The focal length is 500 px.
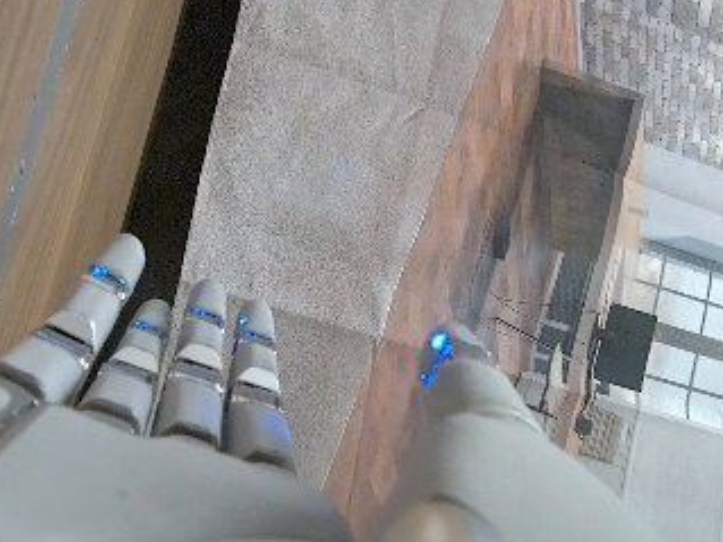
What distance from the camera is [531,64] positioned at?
57.3 centimetres

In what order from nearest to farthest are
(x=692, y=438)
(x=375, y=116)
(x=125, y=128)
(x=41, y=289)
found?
(x=41, y=289) < (x=125, y=128) < (x=375, y=116) < (x=692, y=438)

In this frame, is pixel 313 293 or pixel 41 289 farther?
pixel 313 293

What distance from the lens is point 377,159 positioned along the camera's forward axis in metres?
0.510

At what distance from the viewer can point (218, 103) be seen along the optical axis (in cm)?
47.0

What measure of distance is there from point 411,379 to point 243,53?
330 mm

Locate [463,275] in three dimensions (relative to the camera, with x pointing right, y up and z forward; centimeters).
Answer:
(9.6, -0.6, 52.2)

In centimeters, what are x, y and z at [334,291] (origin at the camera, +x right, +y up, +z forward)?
(-2.9, -1.9, 48.0)

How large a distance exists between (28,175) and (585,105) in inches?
21.27

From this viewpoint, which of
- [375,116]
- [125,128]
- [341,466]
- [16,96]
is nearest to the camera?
[16,96]

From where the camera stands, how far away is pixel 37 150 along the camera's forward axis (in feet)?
0.798

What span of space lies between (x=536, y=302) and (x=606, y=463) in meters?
0.168

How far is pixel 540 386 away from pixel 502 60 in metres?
0.310

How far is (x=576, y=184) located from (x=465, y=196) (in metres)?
0.124

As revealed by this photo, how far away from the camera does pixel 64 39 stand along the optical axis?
9.74 inches

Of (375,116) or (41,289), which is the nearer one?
(41,289)

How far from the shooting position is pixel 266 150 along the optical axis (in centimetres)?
47.7

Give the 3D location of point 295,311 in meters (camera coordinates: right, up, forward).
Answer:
(-0.064, -0.036, 0.466)

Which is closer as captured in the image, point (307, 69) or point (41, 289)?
point (41, 289)

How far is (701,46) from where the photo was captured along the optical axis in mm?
640

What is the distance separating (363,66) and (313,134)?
0.083m

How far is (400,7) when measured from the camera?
1.760 ft

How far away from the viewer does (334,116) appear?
502 mm
